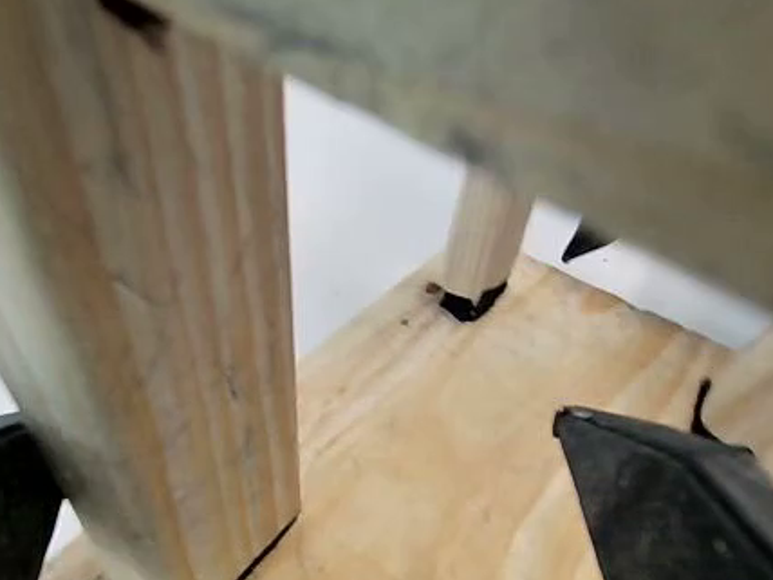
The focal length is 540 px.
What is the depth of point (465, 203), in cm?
19.6
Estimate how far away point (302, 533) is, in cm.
13.8
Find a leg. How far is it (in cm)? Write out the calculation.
Location: (492, 215)
Endpoints: (448, 239), (515, 258)
Apparent size = sqrt((515 - 448)**2 + (258 - 239)**2) = 70 px
Actual size ~ 2.6 cm
Distance from the camera = focal length * actual size / apparent size = 540 * 2.6 / 70 = 20.1 cm
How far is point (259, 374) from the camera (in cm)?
8.4
